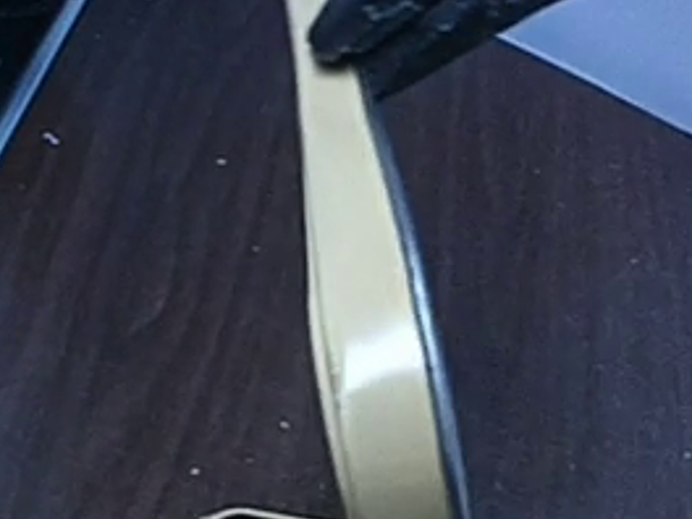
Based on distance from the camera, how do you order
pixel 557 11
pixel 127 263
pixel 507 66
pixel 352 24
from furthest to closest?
pixel 557 11 → pixel 507 66 → pixel 127 263 → pixel 352 24

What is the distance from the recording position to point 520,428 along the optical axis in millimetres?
454

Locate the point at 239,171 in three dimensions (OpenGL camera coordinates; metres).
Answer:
(-0.055, 0.046, -0.459)

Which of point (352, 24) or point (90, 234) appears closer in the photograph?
point (352, 24)

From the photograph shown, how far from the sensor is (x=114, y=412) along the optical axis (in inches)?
14.37

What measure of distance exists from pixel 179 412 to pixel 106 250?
0.085m

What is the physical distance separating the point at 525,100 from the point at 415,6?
48.2cm

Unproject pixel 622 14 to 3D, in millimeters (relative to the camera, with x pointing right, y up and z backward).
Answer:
(217, 180, -646)

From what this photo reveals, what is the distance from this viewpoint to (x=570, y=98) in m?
0.615

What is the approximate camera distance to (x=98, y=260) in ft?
1.304

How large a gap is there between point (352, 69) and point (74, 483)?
0.861ft

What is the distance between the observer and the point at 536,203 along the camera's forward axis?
1.784ft

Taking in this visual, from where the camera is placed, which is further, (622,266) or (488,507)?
(622,266)

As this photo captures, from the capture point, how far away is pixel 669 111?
2.336 ft

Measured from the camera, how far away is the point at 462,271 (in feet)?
1.606

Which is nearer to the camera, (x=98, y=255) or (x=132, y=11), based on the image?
(x=98, y=255)

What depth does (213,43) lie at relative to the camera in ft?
1.629

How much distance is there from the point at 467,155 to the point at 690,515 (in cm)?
25.2

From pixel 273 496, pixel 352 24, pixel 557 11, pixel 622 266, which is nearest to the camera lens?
pixel 352 24

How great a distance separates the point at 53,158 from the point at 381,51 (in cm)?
31.5

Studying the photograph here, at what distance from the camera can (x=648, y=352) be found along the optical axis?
20.56 inches

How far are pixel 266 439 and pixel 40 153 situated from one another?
174 millimetres

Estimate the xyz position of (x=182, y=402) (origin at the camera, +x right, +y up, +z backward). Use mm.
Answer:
(-70, -63, -381)
